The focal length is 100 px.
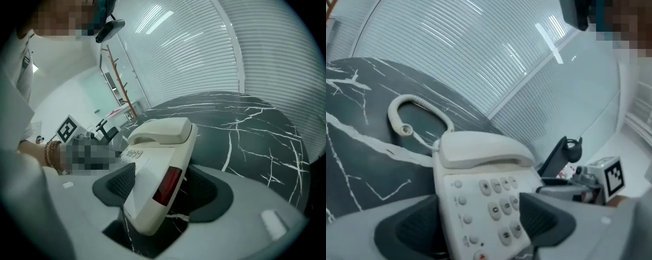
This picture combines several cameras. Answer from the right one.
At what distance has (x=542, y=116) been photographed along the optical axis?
0.91 meters

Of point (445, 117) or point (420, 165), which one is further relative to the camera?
point (445, 117)

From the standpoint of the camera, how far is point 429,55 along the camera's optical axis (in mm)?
489

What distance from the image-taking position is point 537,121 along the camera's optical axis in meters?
0.92

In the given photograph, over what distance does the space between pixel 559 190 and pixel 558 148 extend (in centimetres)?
65.7

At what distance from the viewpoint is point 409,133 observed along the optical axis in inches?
4.17

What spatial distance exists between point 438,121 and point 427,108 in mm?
43

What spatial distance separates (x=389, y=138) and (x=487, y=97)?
67.1 centimetres

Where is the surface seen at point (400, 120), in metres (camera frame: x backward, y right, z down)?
(-0.112, -0.118, -0.017)

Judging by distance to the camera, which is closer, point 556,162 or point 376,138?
point 376,138

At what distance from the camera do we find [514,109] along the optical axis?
814 millimetres

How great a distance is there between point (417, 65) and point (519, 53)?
0.63 meters

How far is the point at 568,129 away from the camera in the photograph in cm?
108.5

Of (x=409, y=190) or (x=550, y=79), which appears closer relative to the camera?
(x=409, y=190)

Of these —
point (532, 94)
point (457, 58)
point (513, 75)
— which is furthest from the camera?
point (532, 94)

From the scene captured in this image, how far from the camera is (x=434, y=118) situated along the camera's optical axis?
0.21 meters

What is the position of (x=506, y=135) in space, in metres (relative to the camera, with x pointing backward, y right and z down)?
(-0.924, 0.156, 0.047)

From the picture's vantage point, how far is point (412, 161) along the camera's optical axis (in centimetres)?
10.2

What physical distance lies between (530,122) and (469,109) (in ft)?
1.98

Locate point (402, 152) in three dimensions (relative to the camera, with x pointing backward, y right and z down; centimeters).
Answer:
(-9.9, -10.5, 2.5)

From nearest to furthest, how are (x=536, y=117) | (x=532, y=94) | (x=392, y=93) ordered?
(x=392, y=93), (x=532, y=94), (x=536, y=117)

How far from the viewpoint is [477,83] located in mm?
653

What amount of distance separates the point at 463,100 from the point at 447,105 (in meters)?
0.24
